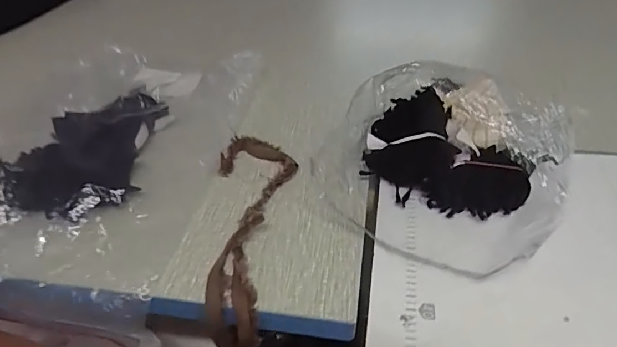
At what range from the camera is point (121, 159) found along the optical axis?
0.361 metres

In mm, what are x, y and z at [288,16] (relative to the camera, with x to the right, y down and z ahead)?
(-45, -358, 996)

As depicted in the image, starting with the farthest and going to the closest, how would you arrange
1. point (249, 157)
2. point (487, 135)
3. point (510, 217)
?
point (249, 157) > point (487, 135) > point (510, 217)

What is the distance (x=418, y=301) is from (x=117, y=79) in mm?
429

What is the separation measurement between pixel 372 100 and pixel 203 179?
0.529 ft

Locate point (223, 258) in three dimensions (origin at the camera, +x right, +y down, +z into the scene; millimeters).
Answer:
(-61, 61, 313)

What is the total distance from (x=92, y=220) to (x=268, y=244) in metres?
0.134

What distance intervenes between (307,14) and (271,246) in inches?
30.84

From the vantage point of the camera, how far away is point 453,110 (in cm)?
39.4

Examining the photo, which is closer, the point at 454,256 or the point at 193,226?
the point at 454,256

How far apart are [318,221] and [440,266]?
0.318 ft

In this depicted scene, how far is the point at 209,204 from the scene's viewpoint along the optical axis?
0.359 meters

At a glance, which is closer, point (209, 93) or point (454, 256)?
point (454, 256)

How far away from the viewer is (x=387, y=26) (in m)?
0.989

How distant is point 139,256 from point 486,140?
0.291 metres

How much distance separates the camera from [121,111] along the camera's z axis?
15.65 inches

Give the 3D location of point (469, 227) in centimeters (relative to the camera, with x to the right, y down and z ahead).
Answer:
(11.9, 4.0, 32.2)

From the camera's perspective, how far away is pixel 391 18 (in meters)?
0.973

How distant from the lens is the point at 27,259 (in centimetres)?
31.5

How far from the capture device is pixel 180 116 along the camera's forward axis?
45.0 centimetres

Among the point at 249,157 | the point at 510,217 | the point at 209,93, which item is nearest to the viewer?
the point at 510,217

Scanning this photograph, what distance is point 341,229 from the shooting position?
0.336 metres
